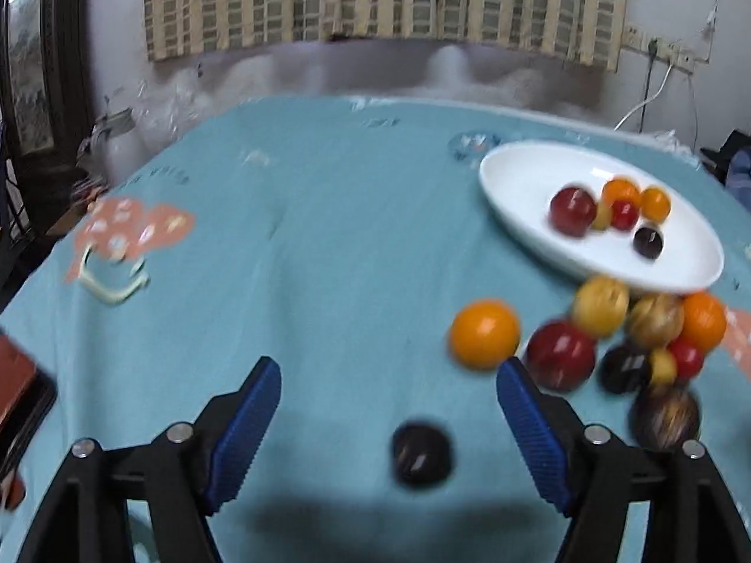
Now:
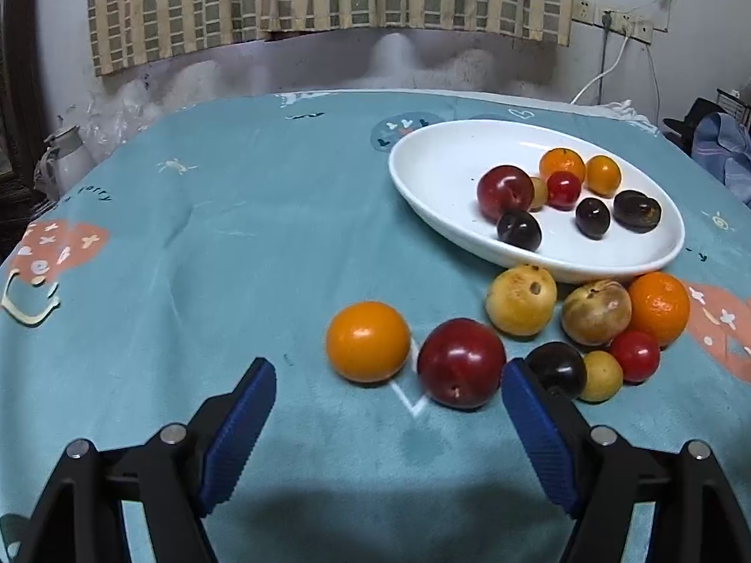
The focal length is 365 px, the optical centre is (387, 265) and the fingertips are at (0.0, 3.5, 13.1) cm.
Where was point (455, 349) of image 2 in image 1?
[559, 344]
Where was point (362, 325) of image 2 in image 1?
[487, 319]
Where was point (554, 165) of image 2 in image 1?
[616, 192]
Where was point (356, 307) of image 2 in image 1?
[480, 303]
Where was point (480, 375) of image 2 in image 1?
[579, 367]
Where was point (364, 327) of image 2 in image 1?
[488, 320]
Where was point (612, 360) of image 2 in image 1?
[670, 361]
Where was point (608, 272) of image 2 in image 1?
[663, 290]
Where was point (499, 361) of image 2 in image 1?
[591, 356]
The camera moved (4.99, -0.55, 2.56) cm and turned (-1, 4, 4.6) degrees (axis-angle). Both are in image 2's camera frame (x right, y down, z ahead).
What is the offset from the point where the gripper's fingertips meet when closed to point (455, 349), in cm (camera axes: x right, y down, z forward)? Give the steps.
Same point in image 1: (559, 344)
Lens distortion: too large to triangulate
Depth ≈ 14.3 cm
Right of the camera = (x − centre x) × depth ÷ focal length = (455 − 387) × 14.3 ÷ 365 = 2.7 cm
Down from the camera = (y − centre y) × depth ÷ focal length = (349 − 265) × 14.3 ÷ 365 = 3.3 cm
From the fingertips = (right, down, depth) − fingertips = (2.7, 3.3, 14.3) − (0.0, 3.5, 13.1) = (2.7, -0.2, 1.2) cm
Would closing now pinch that exact spot? maybe
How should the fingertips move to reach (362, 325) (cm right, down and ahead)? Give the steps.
Same point in image 1: (487, 319)
Lens distortion: small
With the camera's turn undone = (487, 319) rotated by (1, -4, -4.6) degrees = (464, 305)
Disparity in x = 464 − 362 = 102 px
Pixels from centre = 464 − 387 = 77 px
Depth = (focal length × move right − pixels from centre × move ahead) ÷ disparity = (365 × 4.99 − 77 × 2.56) ÷ 102 = (1821.35 − 197.12) ÷ 102 = 1624.23 ÷ 102 = 15.9 cm
Right of the camera = (x − centre x) × depth ÷ focal length = (362 − 387) × 15.9 ÷ 365 = -1.1 cm
Down from the camera = (y − centre y) × depth ÷ focal length = (325 − 265) × 15.9 ÷ 365 = 2.6 cm
From the fingertips = (right, down, depth) − fingertips = (-1.1, 2.6, 15.9) − (0.0, 3.5, 13.1) = (-1.1, -0.9, 2.8) cm
Would closing now pinch that exact spot? no
